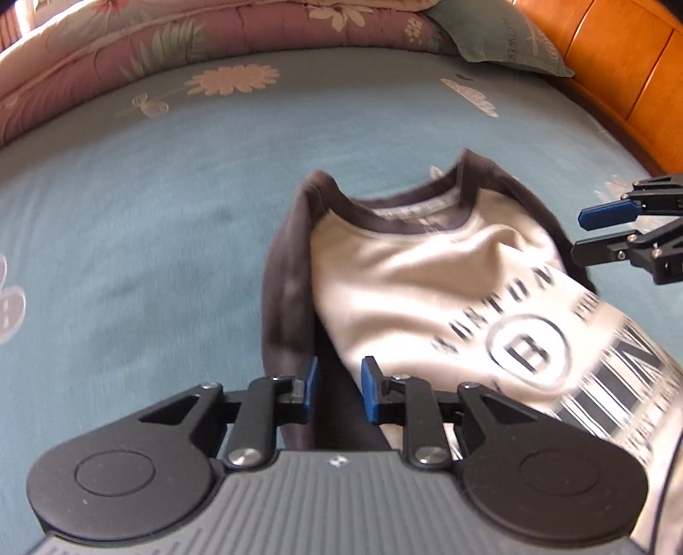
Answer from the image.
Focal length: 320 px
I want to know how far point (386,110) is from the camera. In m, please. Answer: 0.366 metres.
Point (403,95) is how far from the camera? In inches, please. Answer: 15.8 inches.
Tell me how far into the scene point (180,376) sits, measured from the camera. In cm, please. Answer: 17.2 centimetres.
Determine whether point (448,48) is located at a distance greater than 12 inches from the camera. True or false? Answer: True.
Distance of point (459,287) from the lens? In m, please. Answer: 0.205 metres.
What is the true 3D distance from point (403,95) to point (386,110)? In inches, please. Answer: 2.8 inches.
